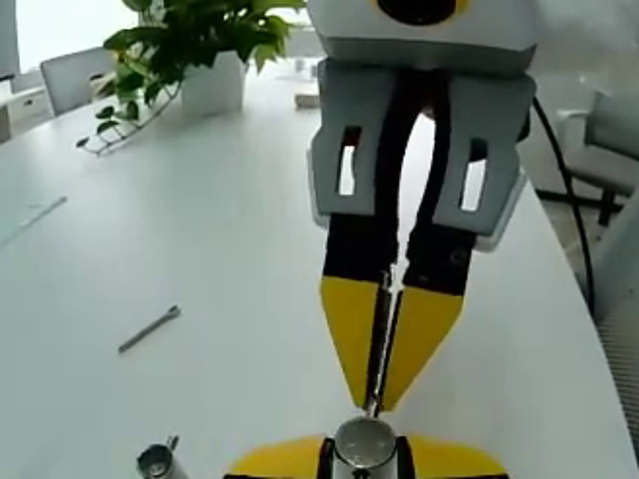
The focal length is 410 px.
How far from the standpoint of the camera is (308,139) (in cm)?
61.3

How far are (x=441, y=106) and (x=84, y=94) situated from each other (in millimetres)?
1694

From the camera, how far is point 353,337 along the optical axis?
0.136 metres

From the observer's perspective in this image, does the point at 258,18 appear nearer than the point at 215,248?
No

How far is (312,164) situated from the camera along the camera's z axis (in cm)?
14.9

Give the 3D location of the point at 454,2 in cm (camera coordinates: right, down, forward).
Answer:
(3.5, -6.6, 9.6)

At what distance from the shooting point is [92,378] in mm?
215

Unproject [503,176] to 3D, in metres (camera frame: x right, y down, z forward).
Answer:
(0.062, -0.022, 0.128)

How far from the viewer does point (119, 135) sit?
699 millimetres

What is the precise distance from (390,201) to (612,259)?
0.228m

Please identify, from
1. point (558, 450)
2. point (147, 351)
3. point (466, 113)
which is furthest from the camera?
point (147, 351)

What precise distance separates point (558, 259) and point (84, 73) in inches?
68.98

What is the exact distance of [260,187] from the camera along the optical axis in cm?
45.0

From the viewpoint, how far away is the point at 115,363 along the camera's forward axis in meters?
0.226

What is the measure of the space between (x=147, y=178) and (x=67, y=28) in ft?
11.320

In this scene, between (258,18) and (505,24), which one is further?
(258,18)

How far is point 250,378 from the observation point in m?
0.219

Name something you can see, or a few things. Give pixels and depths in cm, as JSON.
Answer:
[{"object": "upright silver metal pin", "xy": [365, 472], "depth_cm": 11.2}]
